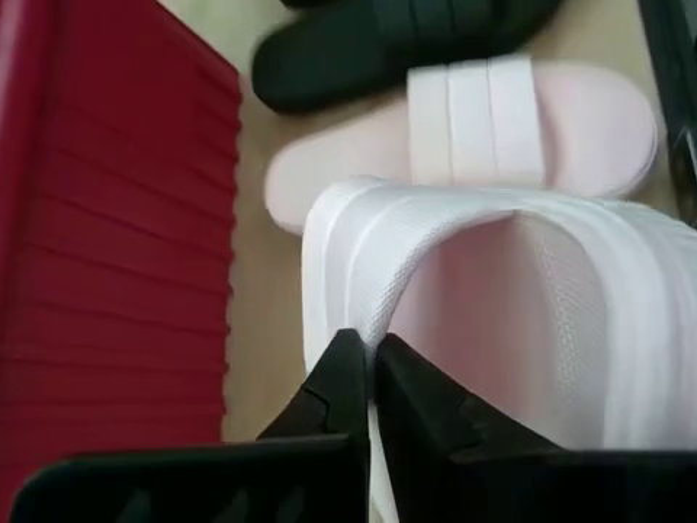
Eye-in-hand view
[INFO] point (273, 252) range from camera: 38.3 cm
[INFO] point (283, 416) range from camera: 6.6 cm
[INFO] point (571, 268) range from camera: 12.7 cm
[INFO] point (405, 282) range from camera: 10.3 cm
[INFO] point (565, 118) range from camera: 25.5 cm
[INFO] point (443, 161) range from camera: 25.9 cm
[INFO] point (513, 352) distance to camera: 14.2 cm
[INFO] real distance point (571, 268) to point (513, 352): 3.1 cm
